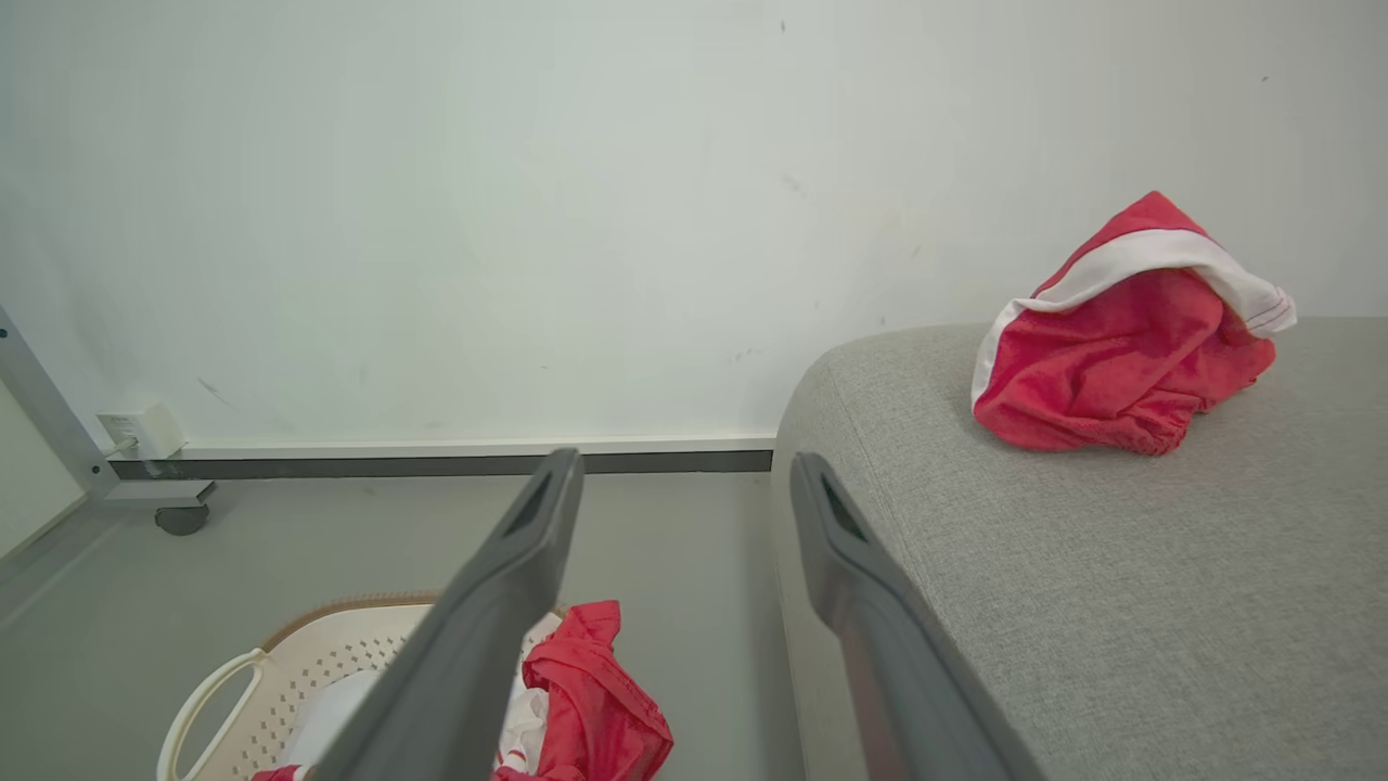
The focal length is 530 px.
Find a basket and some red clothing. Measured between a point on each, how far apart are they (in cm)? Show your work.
Basket: at (339, 641), depth ~ 49.5 cm
Red clothing: at (1115, 354), depth ~ 27.5 cm
Gap across the image ~ 61.5 cm
Depth gap = 49.5 - 27.5 = 22.0 cm
Distance = sqrt(gap across the image**2 + depth gap**2) = sqrt(61.5**2 + 22.0**2) = 65.3 cm
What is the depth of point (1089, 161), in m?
0.605
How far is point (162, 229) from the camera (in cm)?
68.3
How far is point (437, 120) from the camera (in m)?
0.610
